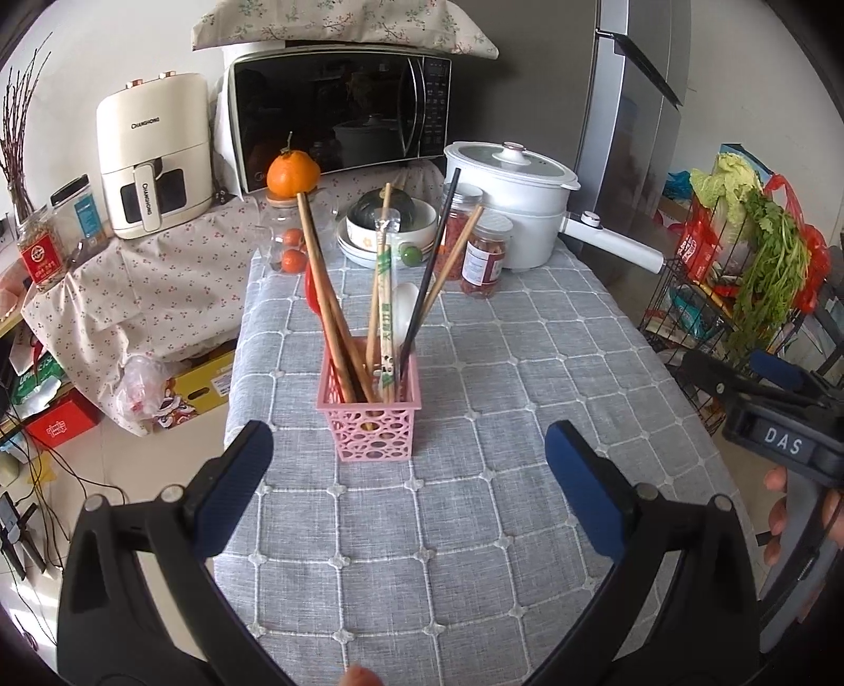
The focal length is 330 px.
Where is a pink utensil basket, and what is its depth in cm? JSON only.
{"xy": [370, 432], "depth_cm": 25.3}
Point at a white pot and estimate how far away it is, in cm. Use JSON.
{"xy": [528, 187], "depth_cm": 41.3}
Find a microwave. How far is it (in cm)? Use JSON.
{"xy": [353, 105], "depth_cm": 48.2}
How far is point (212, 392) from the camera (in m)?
0.621
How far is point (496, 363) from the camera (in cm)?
38.6
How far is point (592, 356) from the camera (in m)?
0.400
